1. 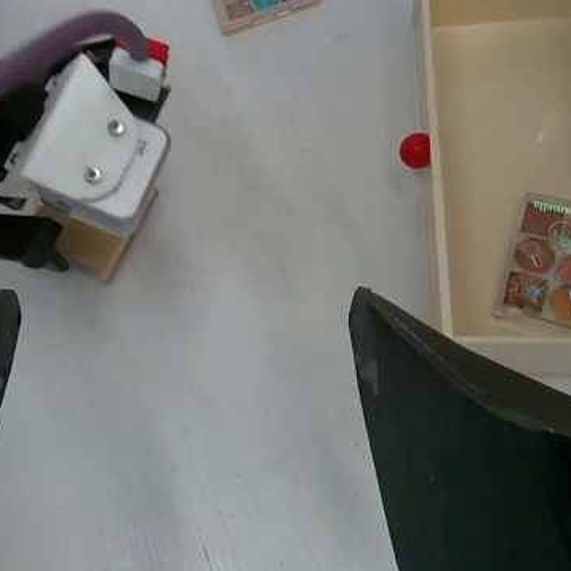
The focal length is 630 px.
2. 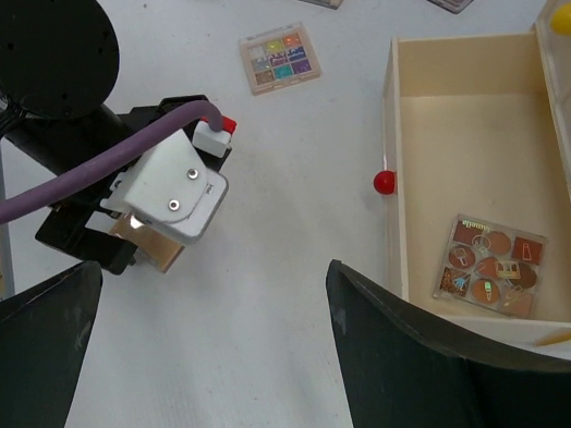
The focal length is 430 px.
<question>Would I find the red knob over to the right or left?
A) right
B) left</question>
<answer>A</answer>
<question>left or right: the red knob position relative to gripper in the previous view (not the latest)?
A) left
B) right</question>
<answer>B</answer>
